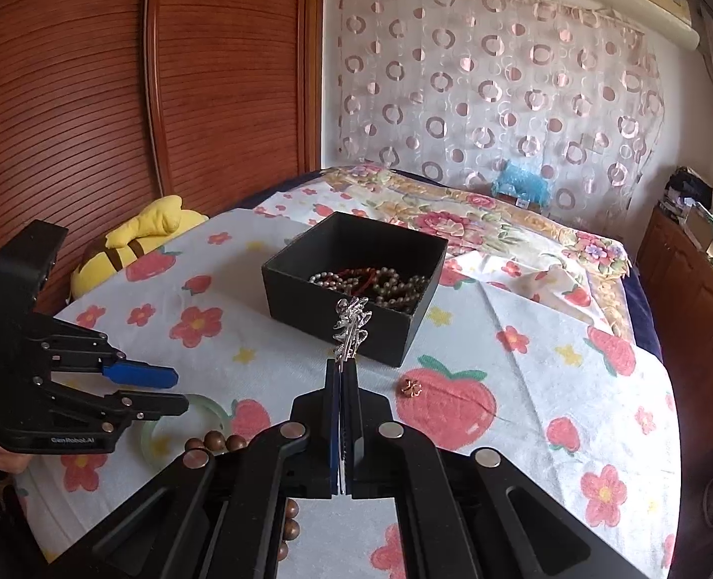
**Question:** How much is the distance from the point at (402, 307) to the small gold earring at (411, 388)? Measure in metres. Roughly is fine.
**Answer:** 0.08

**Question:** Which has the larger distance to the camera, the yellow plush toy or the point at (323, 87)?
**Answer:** point at (323, 87)

